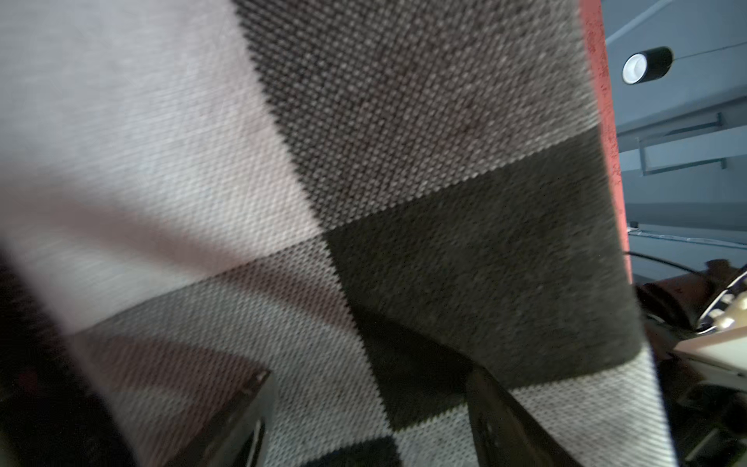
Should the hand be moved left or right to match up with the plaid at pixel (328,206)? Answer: Left
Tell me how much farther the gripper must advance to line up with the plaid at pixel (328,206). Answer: About 1.4 centimeters
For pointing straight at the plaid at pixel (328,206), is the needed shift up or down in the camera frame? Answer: Up
